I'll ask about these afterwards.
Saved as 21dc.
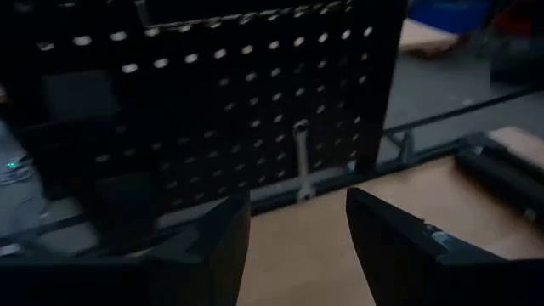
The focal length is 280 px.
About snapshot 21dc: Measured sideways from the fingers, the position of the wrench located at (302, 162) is 0.031 metres right.
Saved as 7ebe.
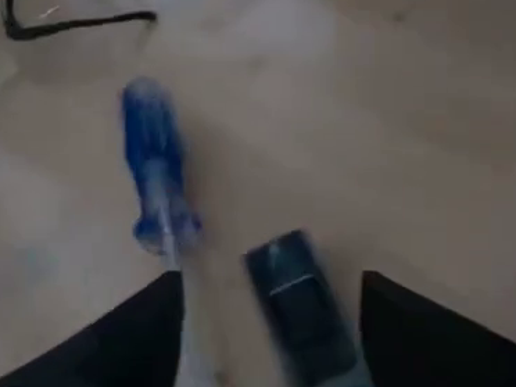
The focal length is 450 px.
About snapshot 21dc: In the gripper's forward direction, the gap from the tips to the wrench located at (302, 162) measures 0.289 metres.
